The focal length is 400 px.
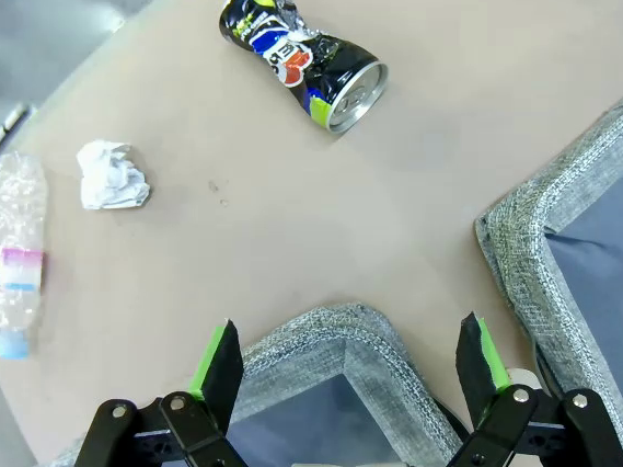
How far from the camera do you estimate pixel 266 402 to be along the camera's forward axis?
23.3 centimetres

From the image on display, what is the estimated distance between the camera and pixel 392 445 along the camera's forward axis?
21.8cm

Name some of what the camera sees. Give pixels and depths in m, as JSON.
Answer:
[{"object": "paper wad", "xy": [114, 175], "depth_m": 0.245}, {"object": "dark can", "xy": [300, 56], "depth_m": 0.212}, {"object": "bottle", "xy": [14, 248], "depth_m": 0.253}]

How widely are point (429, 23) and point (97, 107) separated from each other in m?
0.273

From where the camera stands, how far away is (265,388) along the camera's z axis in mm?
233

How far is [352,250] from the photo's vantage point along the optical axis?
0.789ft

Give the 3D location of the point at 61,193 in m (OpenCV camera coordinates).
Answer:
(-0.214, -0.033, 0.292)

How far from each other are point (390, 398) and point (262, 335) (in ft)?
0.291

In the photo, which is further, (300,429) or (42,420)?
(42,420)

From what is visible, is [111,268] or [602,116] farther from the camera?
[111,268]

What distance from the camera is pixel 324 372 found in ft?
0.746

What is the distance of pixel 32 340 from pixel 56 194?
0.133 metres

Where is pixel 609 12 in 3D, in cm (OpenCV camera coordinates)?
(23.8, -17.7, 21.6)

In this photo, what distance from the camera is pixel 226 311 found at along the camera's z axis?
25.2 centimetres

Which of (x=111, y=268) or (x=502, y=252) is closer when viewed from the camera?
(x=502, y=252)

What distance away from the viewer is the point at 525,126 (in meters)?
0.226

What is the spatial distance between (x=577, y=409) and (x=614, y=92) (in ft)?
0.821

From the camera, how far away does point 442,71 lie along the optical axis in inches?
9.44
